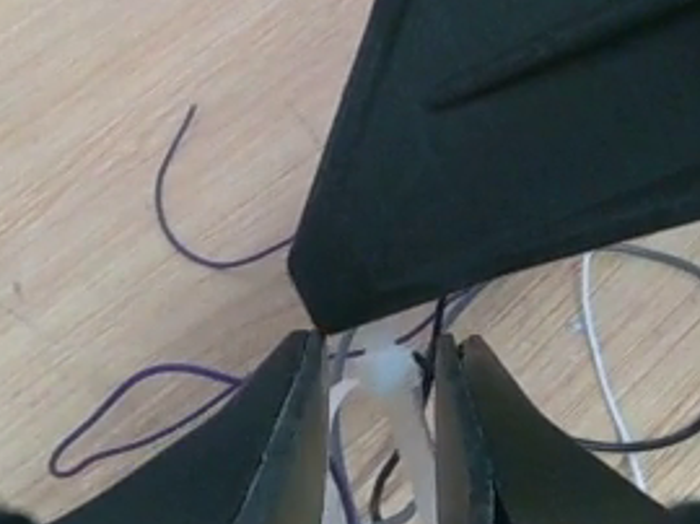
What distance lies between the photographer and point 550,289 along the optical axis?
324mm

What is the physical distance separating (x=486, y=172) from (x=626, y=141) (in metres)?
0.018

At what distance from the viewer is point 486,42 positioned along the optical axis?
120mm

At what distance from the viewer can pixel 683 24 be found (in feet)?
0.360

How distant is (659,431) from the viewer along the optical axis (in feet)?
0.940

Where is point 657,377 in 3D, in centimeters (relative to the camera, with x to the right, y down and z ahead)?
(9.1, 3.4, 29.7)

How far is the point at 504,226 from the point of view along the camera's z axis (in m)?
0.127

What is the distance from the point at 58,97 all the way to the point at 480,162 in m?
0.335

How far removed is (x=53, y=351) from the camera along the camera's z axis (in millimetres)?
339

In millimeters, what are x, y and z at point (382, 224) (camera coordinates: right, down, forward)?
(4, -5, 134)

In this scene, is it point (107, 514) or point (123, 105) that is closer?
point (107, 514)

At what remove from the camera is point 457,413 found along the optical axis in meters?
0.109

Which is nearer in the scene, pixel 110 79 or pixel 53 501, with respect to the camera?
pixel 53 501

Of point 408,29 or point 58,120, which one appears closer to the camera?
point 408,29

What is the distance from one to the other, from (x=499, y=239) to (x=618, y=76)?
0.083 feet

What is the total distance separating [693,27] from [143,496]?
0.075 m

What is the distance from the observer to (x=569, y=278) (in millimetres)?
325
